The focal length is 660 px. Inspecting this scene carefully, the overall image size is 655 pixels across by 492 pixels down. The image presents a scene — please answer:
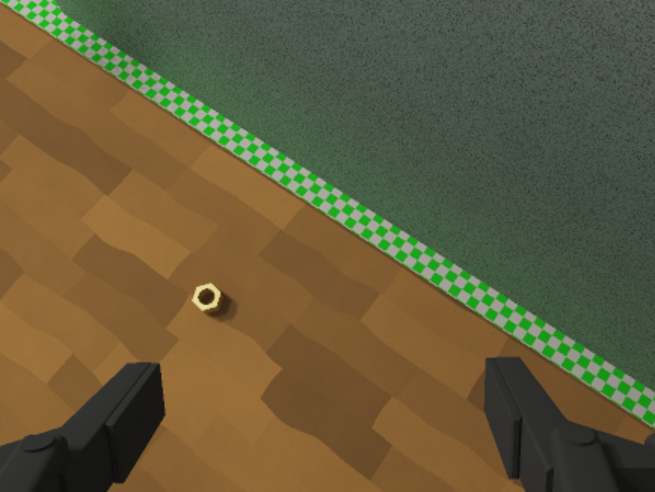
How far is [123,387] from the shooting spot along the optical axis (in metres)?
0.123

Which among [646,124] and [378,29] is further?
[378,29]

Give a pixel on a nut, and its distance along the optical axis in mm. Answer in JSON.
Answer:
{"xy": [201, 293], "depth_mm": 256}

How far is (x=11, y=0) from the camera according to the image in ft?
4.032

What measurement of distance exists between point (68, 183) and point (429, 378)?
16.8 cm

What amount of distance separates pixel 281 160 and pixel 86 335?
83.6 cm

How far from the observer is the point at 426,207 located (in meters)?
0.892

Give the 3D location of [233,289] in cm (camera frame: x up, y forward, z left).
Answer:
(-1.7, 25.9, 3.7)

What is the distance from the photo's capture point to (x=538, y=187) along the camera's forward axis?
0.681 metres

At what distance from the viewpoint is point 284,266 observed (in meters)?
0.261

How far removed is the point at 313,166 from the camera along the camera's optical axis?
1036 millimetres

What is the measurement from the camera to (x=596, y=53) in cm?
48.9

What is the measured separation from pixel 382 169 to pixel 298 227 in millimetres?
631

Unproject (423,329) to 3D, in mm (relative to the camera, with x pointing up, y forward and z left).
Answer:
(-32, 248, -36)

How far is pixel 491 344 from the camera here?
24.4 cm

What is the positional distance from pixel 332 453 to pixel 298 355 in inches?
1.50
